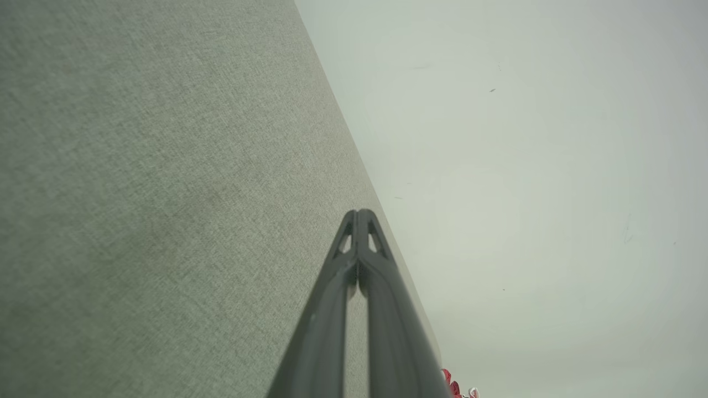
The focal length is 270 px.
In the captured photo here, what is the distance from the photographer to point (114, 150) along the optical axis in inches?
4.90

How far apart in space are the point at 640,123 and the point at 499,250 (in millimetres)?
383

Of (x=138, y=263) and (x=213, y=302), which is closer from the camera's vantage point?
(x=138, y=263)

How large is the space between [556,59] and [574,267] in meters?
0.522

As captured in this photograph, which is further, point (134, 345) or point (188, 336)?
point (188, 336)

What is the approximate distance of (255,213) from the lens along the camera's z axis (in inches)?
7.88

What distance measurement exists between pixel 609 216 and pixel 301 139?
71.8 centimetres

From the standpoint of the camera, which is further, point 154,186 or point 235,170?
point 235,170

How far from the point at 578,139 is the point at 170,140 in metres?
0.679

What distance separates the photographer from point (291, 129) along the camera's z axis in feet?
0.946

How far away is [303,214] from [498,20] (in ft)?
1.601

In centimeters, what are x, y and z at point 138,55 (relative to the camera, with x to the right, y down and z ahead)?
(-12.4, -8.8, 14.5)

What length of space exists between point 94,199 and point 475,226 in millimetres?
701

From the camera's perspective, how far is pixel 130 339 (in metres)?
0.116

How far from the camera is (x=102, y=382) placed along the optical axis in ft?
0.342

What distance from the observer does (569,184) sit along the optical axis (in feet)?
1.887

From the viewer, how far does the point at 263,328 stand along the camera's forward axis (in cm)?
18.3

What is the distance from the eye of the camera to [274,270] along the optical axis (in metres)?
0.205

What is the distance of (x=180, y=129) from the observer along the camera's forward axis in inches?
6.26

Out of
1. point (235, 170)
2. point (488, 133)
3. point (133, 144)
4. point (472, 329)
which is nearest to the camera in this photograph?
point (133, 144)

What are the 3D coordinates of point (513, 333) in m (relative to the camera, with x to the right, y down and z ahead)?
(0.513, 0.401, 0.845)

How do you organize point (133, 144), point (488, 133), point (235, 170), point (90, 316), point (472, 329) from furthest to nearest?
point (472, 329), point (488, 133), point (235, 170), point (133, 144), point (90, 316)

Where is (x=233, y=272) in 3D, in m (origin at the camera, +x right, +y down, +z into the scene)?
(-0.079, 0.041, 0.171)
